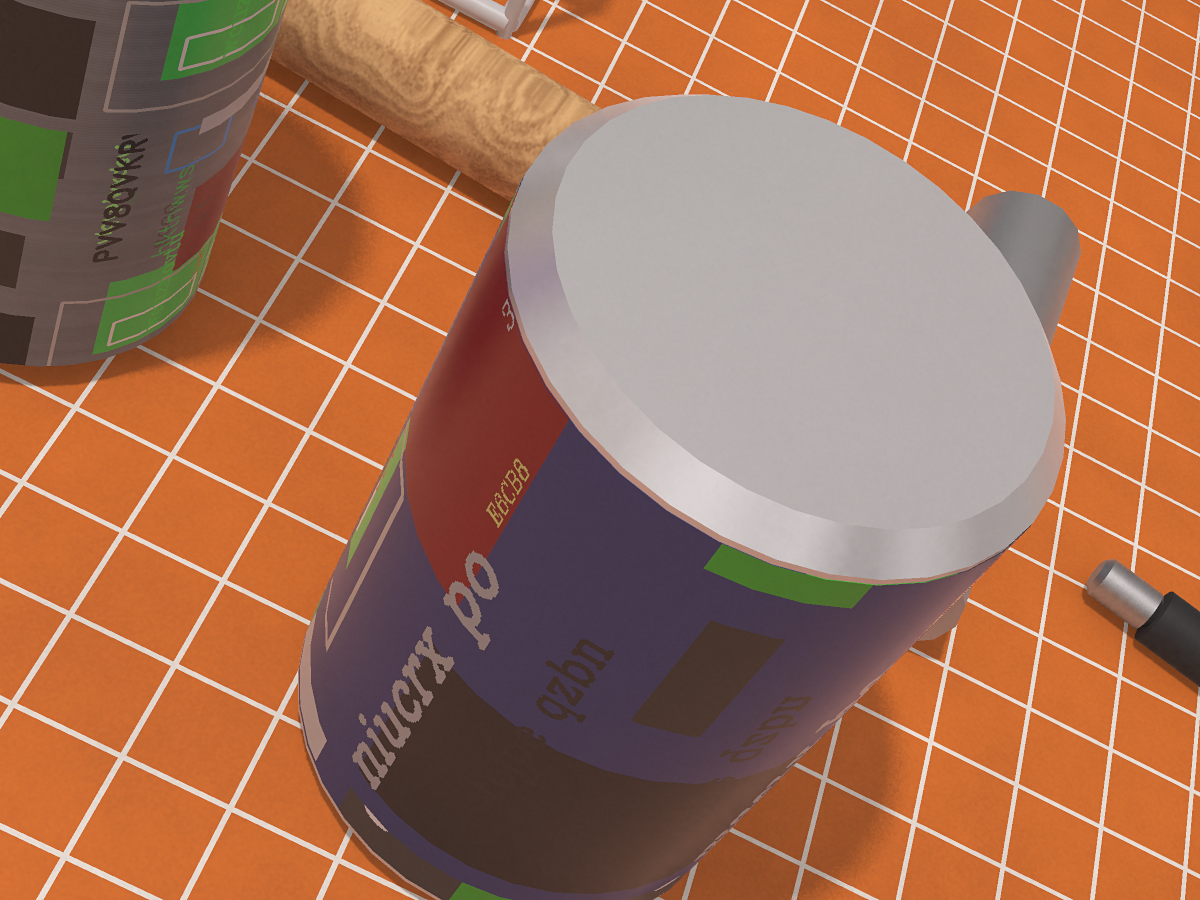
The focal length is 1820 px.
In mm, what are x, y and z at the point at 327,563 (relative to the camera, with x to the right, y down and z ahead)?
(-45, 19, 303)

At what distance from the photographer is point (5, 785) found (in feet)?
0.86

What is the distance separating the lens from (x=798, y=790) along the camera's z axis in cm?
31.1

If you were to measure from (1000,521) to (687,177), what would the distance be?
5.6 centimetres

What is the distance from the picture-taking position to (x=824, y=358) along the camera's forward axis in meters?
0.21

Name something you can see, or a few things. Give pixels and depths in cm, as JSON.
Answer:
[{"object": "can", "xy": [670, 499], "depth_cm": 19.5}]

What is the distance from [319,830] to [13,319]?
9.3 centimetres

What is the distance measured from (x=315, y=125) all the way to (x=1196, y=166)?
237 mm

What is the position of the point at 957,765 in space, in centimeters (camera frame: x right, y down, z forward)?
(6.4, 5.7, 32.7)

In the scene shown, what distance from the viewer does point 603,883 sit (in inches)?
10.32

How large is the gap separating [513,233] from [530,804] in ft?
0.26

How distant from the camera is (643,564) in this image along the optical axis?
7.99 inches

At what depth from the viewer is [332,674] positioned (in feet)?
0.87

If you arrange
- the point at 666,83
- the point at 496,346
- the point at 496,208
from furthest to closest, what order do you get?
the point at 666,83
the point at 496,208
the point at 496,346

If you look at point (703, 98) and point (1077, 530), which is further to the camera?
point (1077, 530)

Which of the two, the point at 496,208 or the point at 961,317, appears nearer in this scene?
the point at 961,317

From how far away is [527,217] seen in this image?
210 mm

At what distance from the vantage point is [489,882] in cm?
26.3
